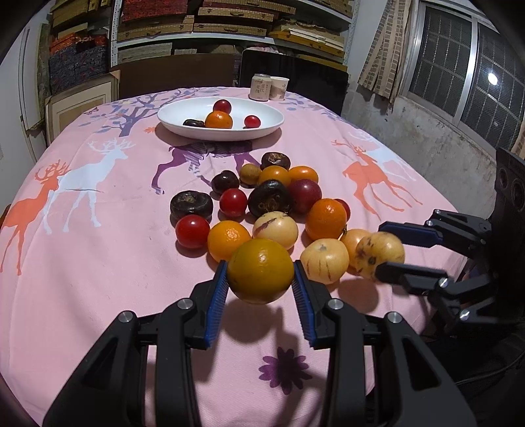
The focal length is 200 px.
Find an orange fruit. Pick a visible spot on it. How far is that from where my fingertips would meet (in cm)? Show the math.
Where the fingertips would meet: at (259, 269), depth ~ 13.1 cm
Orange fruit: at (226, 236), depth ~ 15.3 cm
Forward = object depth - fingertip depth = 15.3 - 13.1 = 2.2 cm
Right of the fingertips ~ -2.5 cm
Down from the fingertips ~ -2.0 cm
Total distance = sqrt(forward**2 + right**2 + down**2) = sqrt(2.2**2 + (-2.5)**2 + (-2.0)**2) = 3.9 cm
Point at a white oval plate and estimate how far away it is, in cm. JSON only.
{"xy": [172, 114], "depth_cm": 35.6}
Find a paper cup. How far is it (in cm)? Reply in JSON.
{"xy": [279, 83], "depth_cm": 56.6}
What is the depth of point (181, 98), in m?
0.524
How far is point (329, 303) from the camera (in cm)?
7.5
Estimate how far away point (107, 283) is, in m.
0.127
